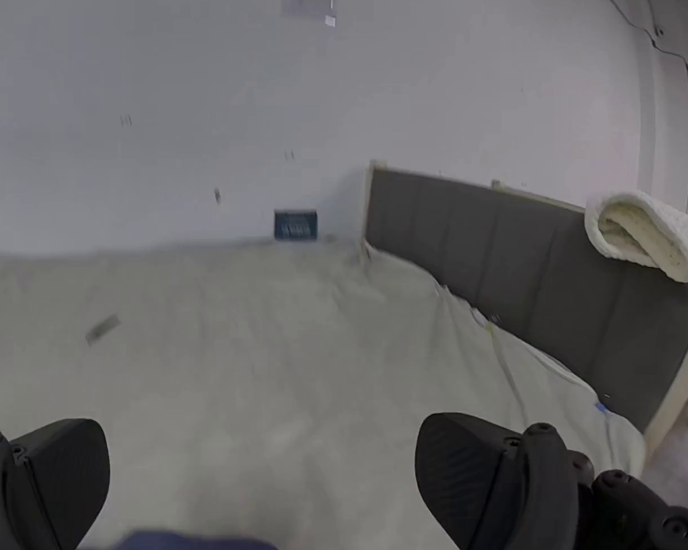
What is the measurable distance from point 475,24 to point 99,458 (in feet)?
6.579

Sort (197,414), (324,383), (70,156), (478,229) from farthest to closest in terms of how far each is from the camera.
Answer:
1. (70,156)
2. (478,229)
3. (324,383)
4. (197,414)

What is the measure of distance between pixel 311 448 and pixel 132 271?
824 millimetres

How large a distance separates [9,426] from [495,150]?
6.880 ft

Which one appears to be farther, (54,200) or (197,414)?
(54,200)

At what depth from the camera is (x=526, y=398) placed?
0.477 meters

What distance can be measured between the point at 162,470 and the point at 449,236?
79.7cm

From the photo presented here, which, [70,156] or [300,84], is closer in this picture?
[70,156]

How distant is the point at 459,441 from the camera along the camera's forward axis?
3.18 inches

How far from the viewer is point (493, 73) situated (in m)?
1.429

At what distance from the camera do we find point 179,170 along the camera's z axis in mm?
995

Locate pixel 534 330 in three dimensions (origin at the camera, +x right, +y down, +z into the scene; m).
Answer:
(0.389, 0.109, 0.583)

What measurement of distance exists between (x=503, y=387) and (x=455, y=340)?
153 millimetres

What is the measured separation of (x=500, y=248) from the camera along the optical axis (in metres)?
0.676

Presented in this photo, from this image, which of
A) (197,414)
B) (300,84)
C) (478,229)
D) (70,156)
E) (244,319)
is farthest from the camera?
(300,84)

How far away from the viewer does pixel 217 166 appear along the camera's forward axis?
41.50 inches

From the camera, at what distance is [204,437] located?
0.363m

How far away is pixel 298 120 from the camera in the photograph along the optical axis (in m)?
1.127

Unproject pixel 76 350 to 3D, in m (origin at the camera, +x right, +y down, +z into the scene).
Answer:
(-0.502, 0.155, 0.451)

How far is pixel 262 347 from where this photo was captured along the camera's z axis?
0.583 m

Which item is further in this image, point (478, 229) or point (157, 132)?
point (157, 132)

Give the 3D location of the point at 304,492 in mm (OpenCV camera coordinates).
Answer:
(-32, 254, 320)

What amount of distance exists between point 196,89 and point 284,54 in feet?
1.182
